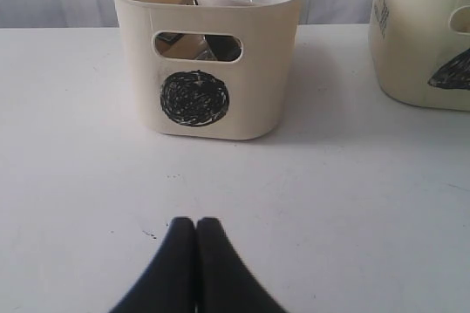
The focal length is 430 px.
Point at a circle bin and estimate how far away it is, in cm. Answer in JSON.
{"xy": [232, 100], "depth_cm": 40.2}
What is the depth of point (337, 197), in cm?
36.9
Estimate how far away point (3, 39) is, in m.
0.682
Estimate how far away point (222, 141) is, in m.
0.440
